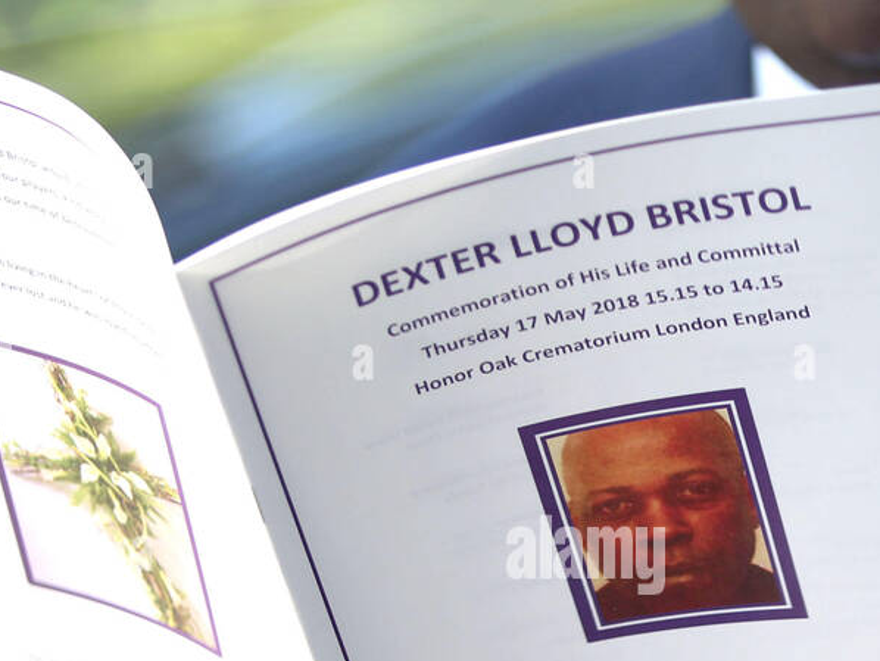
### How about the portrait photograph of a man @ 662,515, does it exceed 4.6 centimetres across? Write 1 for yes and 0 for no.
1

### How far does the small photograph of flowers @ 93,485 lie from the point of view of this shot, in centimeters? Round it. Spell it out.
sixty-eight centimetres

